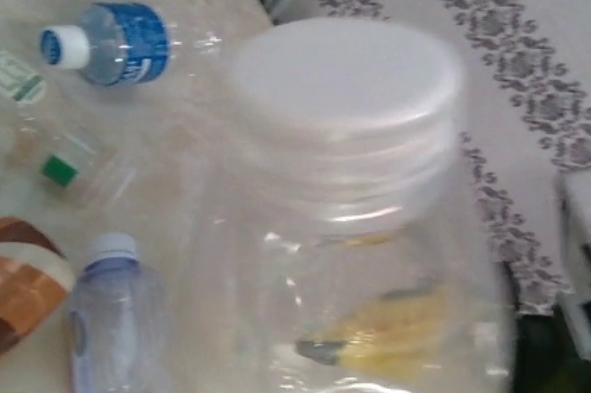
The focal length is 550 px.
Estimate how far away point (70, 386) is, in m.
0.319
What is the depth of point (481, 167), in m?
0.672
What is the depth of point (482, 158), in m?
0.669
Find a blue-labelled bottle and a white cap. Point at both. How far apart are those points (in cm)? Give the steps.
Blue-labelled bottle: pixel (122, 45), depth ≈ 41.2 cm
White cap: pixel (63, 42), depth ≈ 38.7 cm
Gap across the image ≈ 3.4 cm
Depth gap = 41.2 - 38.7 = 2.5 cm
Total distance = √(gap across the image² + depth gap²) = √(3.4² + 2.5²) = 4.2 cm
